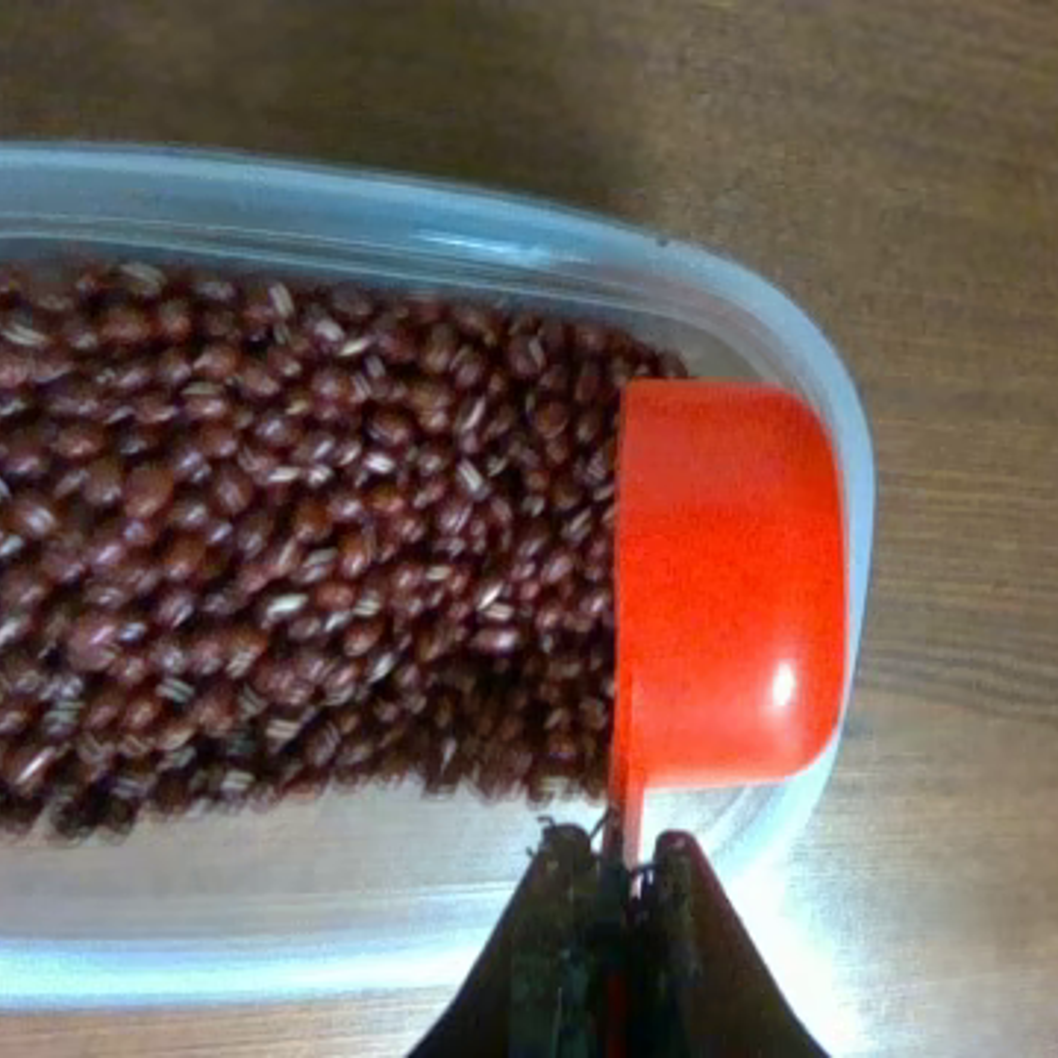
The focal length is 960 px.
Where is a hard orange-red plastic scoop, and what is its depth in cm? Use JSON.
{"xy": [733, 518], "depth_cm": 10.8}
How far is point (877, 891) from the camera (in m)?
0.27
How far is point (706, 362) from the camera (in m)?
0.17
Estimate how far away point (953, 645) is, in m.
0.26
